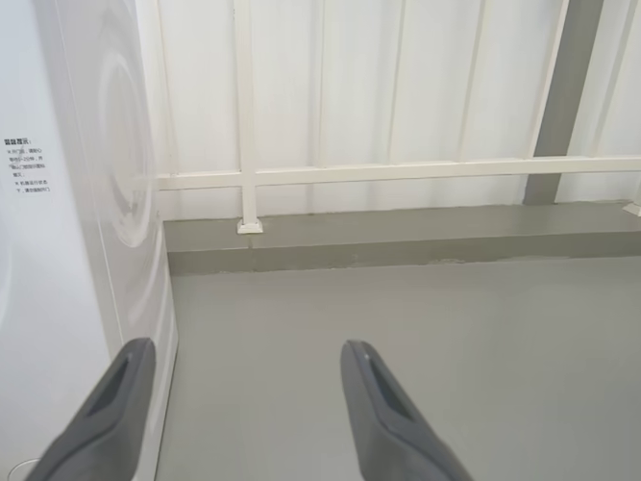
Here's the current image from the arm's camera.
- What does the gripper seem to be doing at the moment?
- The gripper is open and empty, with no clear task under way.
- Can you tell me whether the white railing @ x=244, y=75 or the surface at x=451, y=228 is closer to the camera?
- the white railing @ x=244, y=75
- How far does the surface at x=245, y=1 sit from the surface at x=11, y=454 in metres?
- 0.978 m
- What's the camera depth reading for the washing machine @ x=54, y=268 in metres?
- 0.389 m
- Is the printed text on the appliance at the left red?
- No, the text is black
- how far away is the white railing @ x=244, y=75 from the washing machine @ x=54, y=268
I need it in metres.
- 0.820 m
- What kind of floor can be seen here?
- A smooth, plain grey floor
